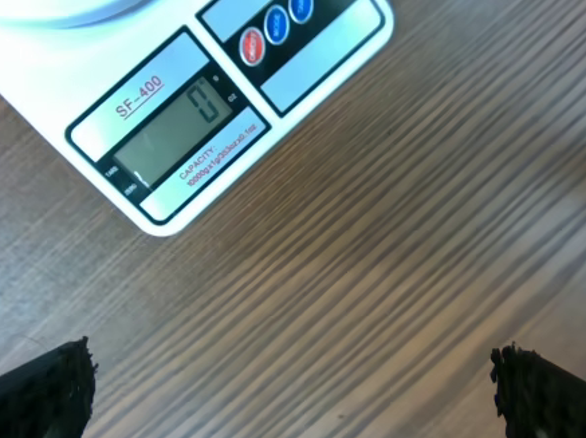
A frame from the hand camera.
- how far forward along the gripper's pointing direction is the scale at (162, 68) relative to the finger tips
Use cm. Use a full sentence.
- Moving straight along its axis, the tool tip reaches the level of the scale at (162, 68) after 11.7 centimetres.
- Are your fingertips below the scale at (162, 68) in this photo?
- Yes.
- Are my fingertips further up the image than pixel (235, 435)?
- Yes.
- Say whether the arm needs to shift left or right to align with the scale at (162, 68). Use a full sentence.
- To grasp the scale at (162, 68), the jaws have to slide left.
